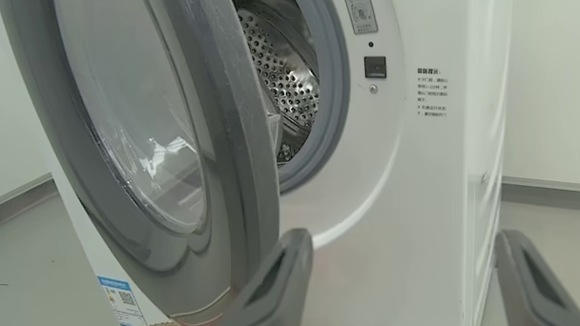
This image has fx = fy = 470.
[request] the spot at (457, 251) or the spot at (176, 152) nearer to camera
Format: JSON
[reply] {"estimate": "spot at (457, 251)"}
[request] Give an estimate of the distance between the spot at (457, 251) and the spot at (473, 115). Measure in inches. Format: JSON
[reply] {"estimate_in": 6.1}
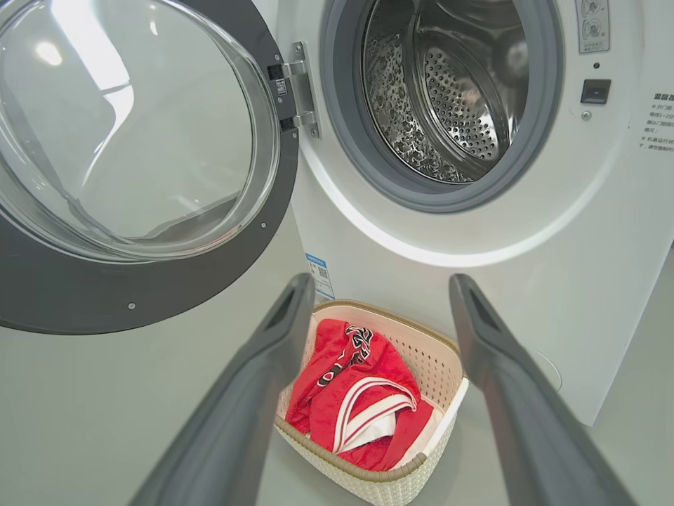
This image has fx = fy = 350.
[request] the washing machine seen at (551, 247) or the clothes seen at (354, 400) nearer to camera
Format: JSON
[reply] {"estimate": "washing machine"}
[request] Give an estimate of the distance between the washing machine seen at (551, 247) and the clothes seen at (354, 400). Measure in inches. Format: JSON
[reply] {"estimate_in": 13.9}
